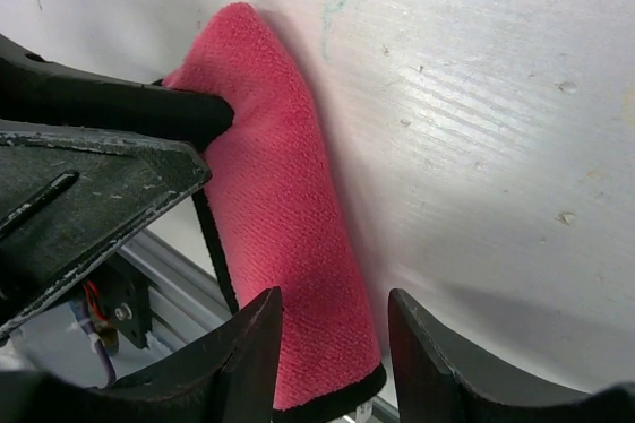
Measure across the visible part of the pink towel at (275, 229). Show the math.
Actual size ≈ 15.0 cm
Edge pixels: (216, 16), (329, 420)
Size in pixels = √((329 − 216)² + (420 − 16)²) = 420 px
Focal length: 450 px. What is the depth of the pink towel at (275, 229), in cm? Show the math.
Depth = focal length × actual size / size in pixels = 450 × 15.0 / 420 = 16.1 cm
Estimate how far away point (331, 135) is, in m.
0.168
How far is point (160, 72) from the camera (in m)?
0.221
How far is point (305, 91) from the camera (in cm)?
15.8
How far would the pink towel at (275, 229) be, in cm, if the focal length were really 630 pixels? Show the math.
Depth = focal length × actual size / size in pixels = 630 × 15.0 / 420 = 22.5 cm
